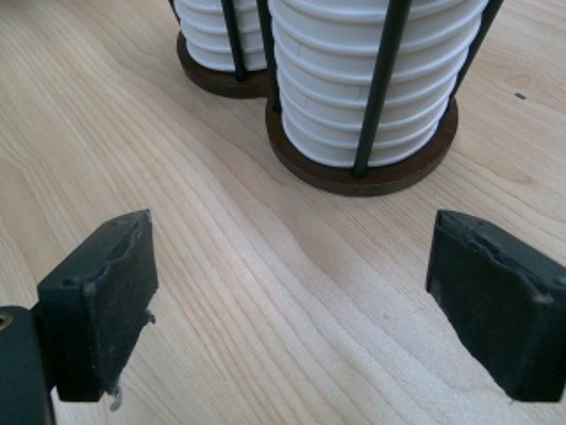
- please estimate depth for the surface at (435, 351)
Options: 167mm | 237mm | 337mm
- 167mm
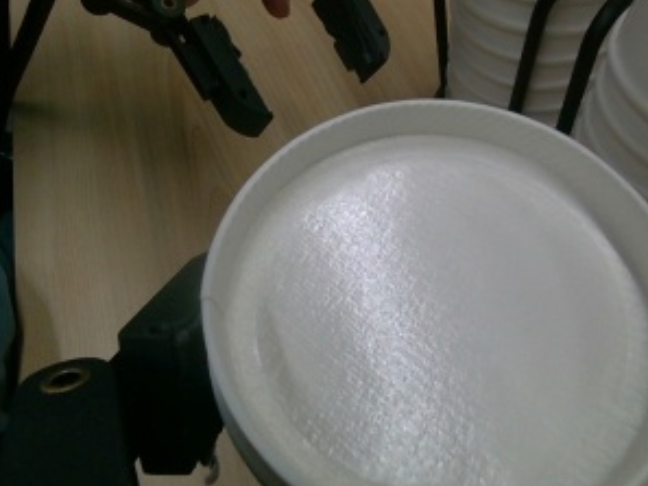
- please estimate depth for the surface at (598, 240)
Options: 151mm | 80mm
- 80mm
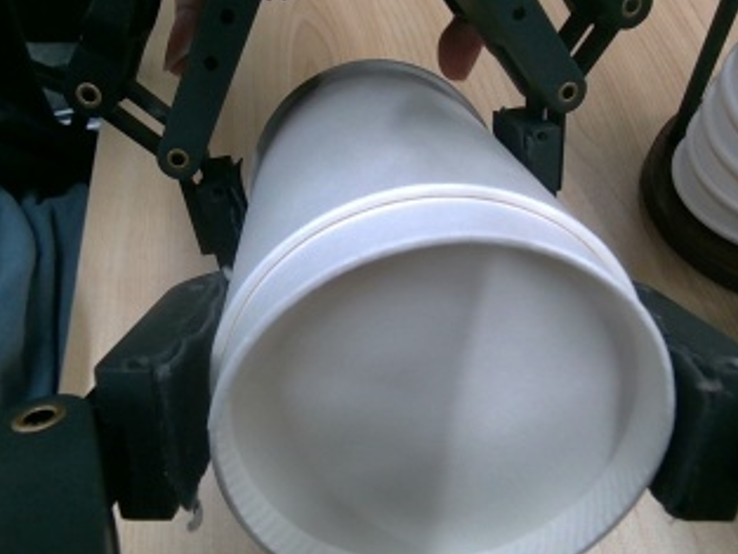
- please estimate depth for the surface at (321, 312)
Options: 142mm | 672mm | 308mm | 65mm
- 65mm
